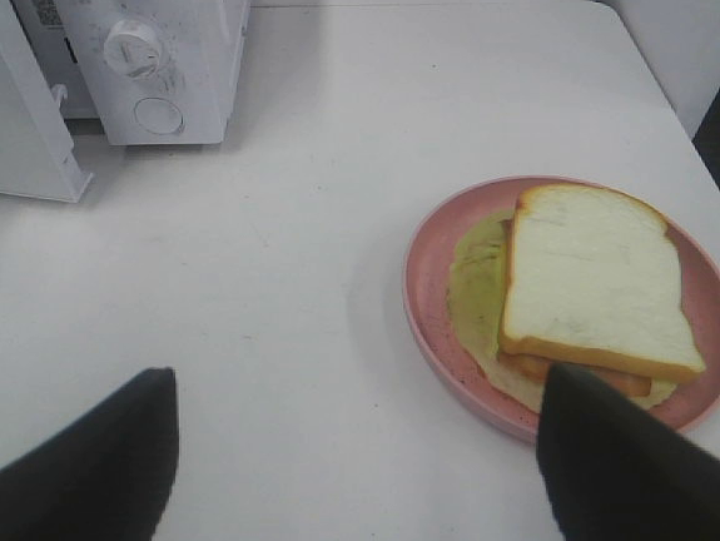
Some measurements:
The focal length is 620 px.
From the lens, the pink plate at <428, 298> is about 0.430 m away.
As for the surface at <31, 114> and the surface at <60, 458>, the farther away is the surface at <31, 114>.
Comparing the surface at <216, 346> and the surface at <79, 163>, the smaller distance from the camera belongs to the surface at <216, 346>.
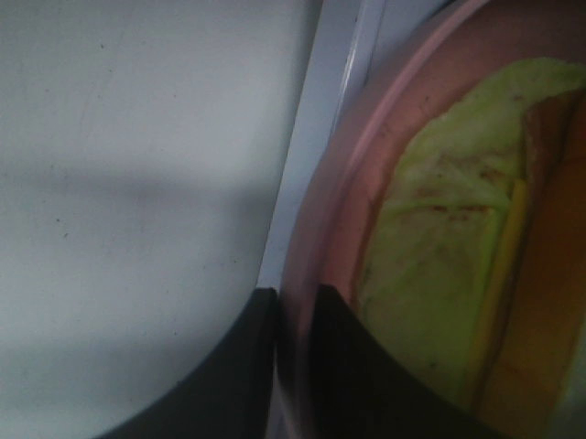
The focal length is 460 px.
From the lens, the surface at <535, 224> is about 0.147 m away.
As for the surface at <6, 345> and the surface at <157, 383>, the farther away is the surface at <157, 383>.
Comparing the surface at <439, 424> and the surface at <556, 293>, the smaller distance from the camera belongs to the surface at <439, 424>.
